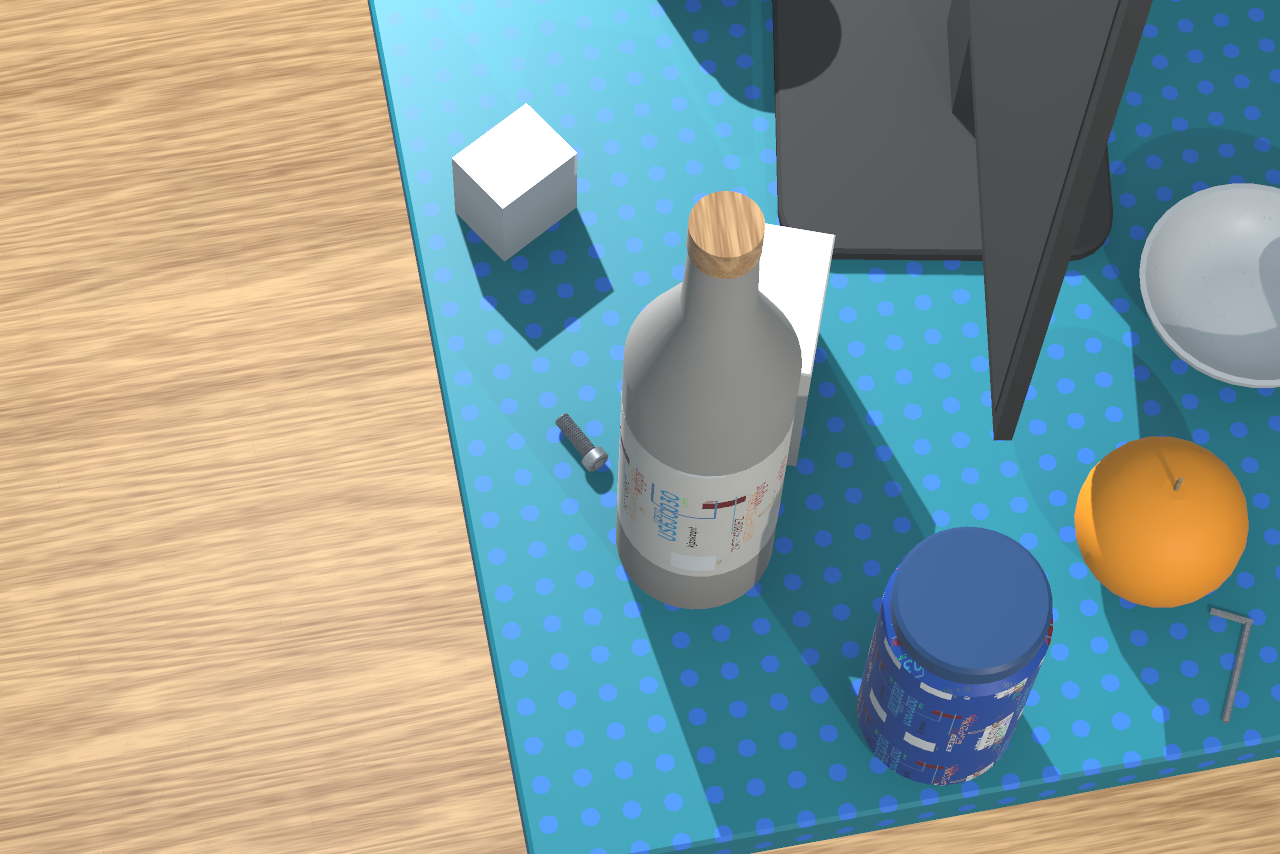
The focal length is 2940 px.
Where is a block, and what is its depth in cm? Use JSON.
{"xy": [515, 182], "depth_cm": 143.6}
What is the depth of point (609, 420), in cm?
144.0
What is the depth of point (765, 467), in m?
1.276
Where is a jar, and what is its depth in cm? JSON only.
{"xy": [954, 655], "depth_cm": 123.8}
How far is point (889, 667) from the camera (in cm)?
127.5
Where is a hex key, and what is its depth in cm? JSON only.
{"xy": [1238, 659], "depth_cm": 138.9}
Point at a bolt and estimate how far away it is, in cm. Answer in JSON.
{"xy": [582, 444], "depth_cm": 142.3}
